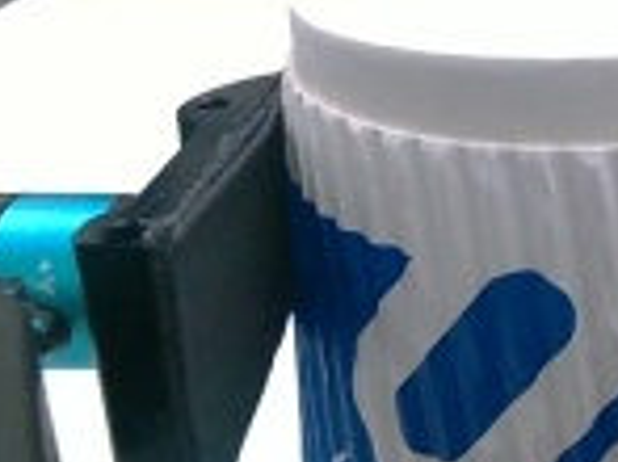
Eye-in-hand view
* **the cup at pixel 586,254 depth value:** 69 mm
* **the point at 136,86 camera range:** 492 mm
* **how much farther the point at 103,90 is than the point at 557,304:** 423 mm
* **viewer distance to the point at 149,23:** 555 mm
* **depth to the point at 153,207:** 79 mm
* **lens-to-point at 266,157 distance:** 90 mm
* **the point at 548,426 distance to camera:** 75 mm
